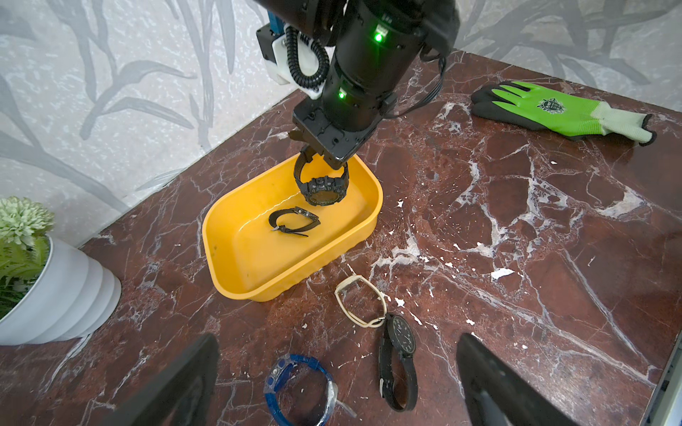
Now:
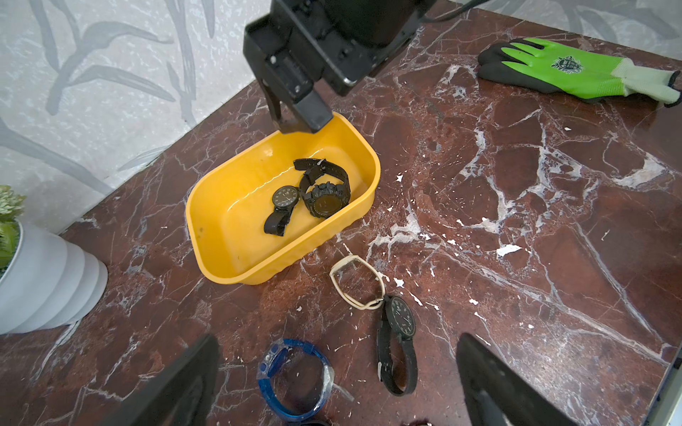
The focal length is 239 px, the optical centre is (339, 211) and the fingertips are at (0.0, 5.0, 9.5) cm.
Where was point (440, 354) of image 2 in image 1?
[439, 372]
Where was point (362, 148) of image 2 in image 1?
[365, 176]
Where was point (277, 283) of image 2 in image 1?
[284, 300]
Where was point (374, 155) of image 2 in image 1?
[377, 182]
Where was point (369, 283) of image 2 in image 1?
[371, 302]
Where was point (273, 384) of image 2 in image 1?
[278, 399]
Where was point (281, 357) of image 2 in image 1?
[286, 372]
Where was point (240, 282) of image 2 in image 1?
[250, 298]
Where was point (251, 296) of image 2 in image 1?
[258, 313]
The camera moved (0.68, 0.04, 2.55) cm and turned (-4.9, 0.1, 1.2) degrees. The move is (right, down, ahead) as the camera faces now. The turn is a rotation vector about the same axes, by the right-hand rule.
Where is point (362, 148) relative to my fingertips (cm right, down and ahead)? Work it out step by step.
In image 1: (365, 176)
Lens distortion: small
Corrected for the turn = (365, 176) rotated by (4.9, -0.1, -1.2) degrees = (364, 154)
Disparity in y = 154 − 148 = 6 px, too small to triangulate
Depth ≈ 31.8 cm
Right of the camera ≈ 3.0 cm
Down from the camera ≈ -7.8 cm
From the fingertips = (right, down, depth) − fingertips = (3.0, -7.8, 31.8) − (0.0, 5.0, 9.5) = (3.0, -12.8, 22.3) cm
Is that point where the fingertips would close? no
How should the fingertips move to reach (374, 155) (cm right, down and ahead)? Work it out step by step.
In image 1: (377, 182)
Lens distortion: small
Corrected for the turn = (377, 182) rotated by (4.9, -0.1, -1.2) degrees = (376, 160)
Disparity in y = 160 − 155 = 5 px, too small to triangulate
Depth ≈ 29.8 cm
Right of the camera ≈ 4.4 cm
Down from the camera ≈ -6.6 cm
From the fingertips = (right, down, depth) − fingertips = (4.4, -6.6, 29.8) − (0.0, 5.0, 9.5) = (4.4, -11.6, 20.3) cm
Is that point where the fingertips would close? no
